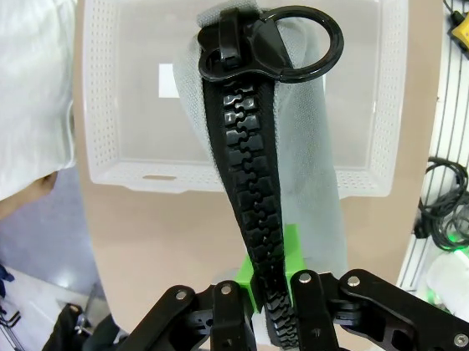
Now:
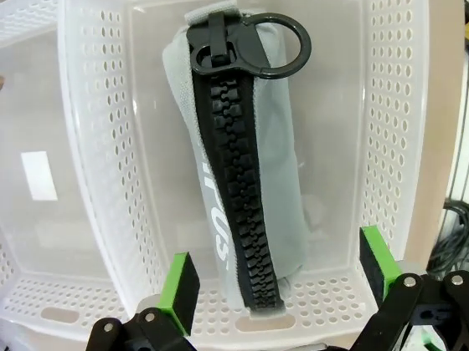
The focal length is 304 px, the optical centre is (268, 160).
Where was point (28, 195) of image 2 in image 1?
[156, 94]
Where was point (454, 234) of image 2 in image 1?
[452, 191]
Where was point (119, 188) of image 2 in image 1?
hidden
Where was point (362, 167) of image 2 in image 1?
[376, 96]
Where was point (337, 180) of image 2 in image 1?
[361, 102]
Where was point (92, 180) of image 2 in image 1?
hidden
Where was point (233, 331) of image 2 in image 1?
hidden
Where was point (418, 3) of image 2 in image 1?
[403, 0]
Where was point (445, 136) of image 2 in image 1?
[430, 86]
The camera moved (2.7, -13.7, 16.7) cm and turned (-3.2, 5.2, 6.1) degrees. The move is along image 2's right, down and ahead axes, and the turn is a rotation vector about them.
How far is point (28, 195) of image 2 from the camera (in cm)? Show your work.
Same point in image 1: (156, 94)
Lens distortion: too large to triangulate
Estimated depth ~ 23.9 cm
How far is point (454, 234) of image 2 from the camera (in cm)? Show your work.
Same point in image 1: (452, 191)
Lens distortion: too large to triangulate
Estimated depth ~ 46.8 cm
